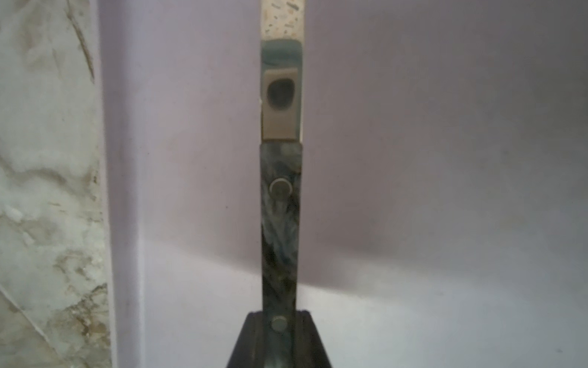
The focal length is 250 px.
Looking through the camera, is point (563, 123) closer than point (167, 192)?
Yes

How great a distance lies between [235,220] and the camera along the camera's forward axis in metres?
0.109

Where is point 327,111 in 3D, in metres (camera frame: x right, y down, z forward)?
(0.012, -0.025, 0.094)

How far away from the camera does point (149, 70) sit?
0.331 ft

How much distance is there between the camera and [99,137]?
11.3 centimetres

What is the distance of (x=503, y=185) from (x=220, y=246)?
0.112 meters

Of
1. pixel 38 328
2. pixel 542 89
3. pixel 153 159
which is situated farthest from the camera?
pixel 38 328

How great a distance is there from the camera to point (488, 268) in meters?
0.100

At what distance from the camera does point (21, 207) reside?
129 mm

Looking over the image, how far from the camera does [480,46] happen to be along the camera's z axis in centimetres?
8.5

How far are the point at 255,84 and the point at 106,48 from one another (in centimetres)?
6.9

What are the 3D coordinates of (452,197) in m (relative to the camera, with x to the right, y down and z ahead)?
(0.058, 0.005, 0.096)

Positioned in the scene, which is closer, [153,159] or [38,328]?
[153,159]

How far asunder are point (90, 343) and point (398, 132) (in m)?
0.199

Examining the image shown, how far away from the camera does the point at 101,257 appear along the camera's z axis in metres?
0.129

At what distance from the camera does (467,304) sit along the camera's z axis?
0.104 metres

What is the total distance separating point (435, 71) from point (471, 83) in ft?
0.040

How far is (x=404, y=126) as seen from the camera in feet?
0.303

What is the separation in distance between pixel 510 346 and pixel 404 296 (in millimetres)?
44

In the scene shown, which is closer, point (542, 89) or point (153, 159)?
point (542, 89)

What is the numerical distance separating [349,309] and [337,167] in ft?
0.193

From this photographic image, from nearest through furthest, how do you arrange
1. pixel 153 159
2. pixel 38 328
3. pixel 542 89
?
pixel 542 89 < pixel 153 159 < pixel 38 328

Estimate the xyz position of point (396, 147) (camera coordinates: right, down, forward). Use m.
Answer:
(0.037, -0.012, 0.094)
